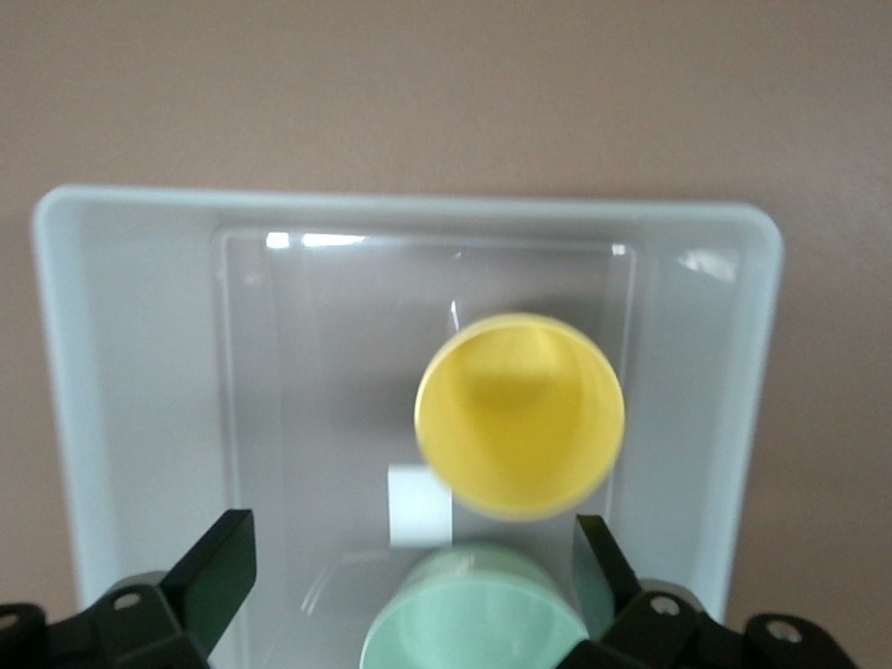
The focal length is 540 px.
Input: my fingertips and the cup, less than 54 mm apart?
Output: No
Input: Say whether the arm needs to shift left or right to align with the bowl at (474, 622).
Output: Right
Input: State the up/down offset of the bowl from the gripper's pointing line in the gripper's own frame. Roughly is fine.
Output: Down 119 mm
Input: Ignoring left-right and up-down, how far ahead of the fingers along the gripper's axis is the white label? Roughly is fine.
Output: Approximately 140 mm
Input: Is the pointing axis of your fingers within 25 mm of the white label?
Output: No
